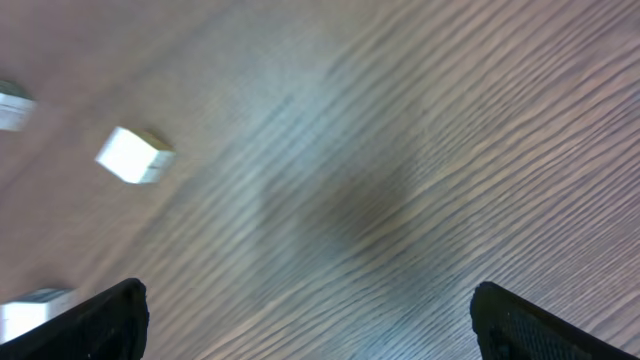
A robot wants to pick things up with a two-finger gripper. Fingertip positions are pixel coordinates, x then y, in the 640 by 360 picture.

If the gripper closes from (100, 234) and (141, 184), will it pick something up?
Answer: No

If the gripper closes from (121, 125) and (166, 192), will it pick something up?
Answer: Yes

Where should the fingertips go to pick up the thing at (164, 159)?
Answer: [[116, 193], [176, 118]]

